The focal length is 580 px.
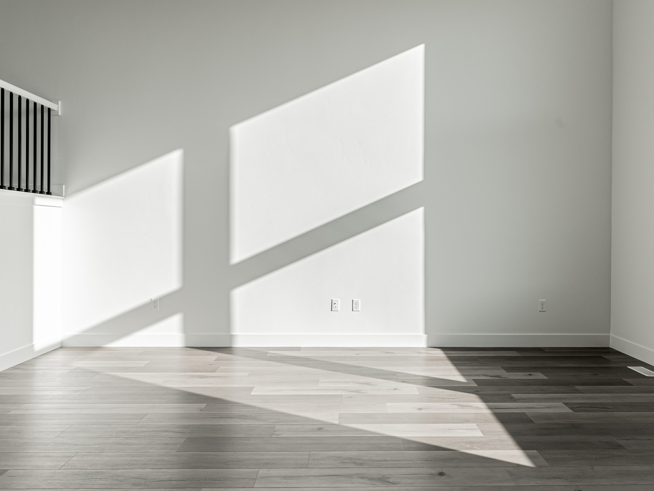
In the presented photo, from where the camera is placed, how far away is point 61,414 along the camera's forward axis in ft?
10.0

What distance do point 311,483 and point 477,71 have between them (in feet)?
12.0

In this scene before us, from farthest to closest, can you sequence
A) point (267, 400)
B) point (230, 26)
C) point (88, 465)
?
point (230, 26), point (267, 400), point (88, 465)

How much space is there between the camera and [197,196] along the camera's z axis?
4.80 m

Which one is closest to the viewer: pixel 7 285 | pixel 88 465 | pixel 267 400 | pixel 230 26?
pixel 88 465

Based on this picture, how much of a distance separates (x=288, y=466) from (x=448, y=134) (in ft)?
10.5

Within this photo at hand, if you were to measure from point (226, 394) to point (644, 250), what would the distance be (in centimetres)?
313

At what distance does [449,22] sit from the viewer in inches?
185

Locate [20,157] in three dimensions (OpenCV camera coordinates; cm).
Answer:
(-224, -64, 437)

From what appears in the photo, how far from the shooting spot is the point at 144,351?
184 inches

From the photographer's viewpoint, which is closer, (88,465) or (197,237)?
(88,465)

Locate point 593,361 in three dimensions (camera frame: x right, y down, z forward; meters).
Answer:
(1.94, 0.84, 4.15)

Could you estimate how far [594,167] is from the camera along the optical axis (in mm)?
4669

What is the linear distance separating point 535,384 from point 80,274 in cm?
359

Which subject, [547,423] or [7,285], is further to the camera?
[7,285]

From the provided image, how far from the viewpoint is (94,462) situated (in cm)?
239

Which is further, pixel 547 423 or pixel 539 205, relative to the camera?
pixel 539 205

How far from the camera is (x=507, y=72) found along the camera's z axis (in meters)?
4.69

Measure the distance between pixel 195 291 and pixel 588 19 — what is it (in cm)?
390

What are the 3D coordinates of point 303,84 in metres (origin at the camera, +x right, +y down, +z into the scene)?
(-0.19, -1.32, 4.76)

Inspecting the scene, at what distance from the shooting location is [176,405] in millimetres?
3161

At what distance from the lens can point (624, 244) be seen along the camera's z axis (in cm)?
447

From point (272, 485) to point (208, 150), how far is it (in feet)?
10.6
